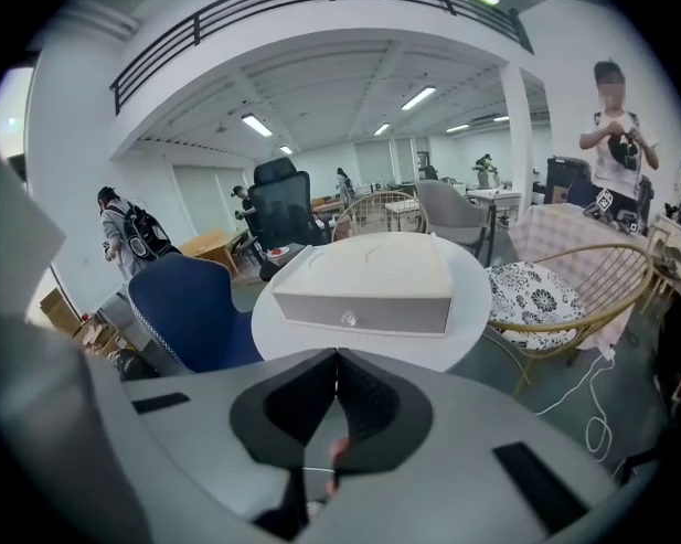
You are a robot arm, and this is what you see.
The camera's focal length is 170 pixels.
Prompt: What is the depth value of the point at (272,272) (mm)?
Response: About 1020 mm.

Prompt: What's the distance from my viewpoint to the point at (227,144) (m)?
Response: About 3.031 m.

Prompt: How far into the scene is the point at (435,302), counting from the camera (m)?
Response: About 0.158 m.

